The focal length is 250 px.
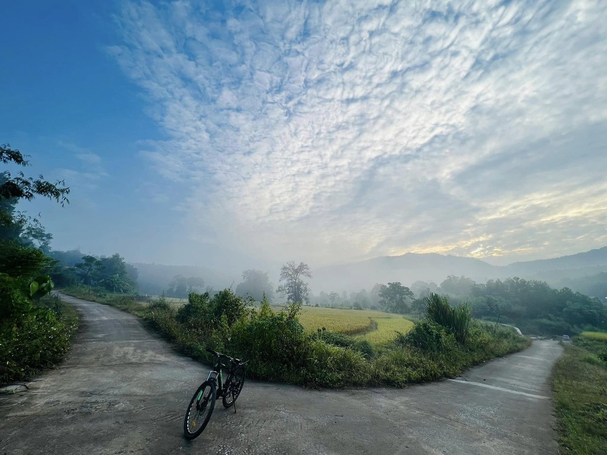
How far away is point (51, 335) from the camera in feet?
26.4

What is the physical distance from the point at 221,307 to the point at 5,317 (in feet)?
23.5

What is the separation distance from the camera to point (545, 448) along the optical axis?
15.0 ft

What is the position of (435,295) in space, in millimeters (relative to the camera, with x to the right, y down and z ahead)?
(7990, 4133, 15109)

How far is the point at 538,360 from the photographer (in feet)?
51.8

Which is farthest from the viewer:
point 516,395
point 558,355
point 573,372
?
point 558,355

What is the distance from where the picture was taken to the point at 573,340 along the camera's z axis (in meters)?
35.5

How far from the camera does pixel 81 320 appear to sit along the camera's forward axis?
52.7 feet

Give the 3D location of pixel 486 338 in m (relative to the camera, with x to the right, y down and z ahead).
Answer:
(11.95, 7.23, 16.30)

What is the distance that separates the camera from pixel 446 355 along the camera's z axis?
1088 centimetres

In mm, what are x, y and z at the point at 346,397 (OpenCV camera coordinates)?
(1076, 4281, 6277)

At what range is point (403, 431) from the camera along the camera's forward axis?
15.3 feet

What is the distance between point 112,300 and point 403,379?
117 ft

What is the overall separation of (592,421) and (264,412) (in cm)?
744

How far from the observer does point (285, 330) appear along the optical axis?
791 centimetres

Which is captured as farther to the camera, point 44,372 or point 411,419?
point 44,372

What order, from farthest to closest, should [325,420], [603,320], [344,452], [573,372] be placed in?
1. [603,320]
2. [573,372]
3. [325,420]
4. [344,452]

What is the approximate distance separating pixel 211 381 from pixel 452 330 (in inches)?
549

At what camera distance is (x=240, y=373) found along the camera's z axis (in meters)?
5.19

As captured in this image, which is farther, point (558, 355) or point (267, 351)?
point (558, 355)

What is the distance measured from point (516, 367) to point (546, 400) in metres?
6.38

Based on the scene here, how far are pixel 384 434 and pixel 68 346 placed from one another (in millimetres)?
10704

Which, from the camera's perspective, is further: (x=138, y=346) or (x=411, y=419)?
(x=138, y=346)
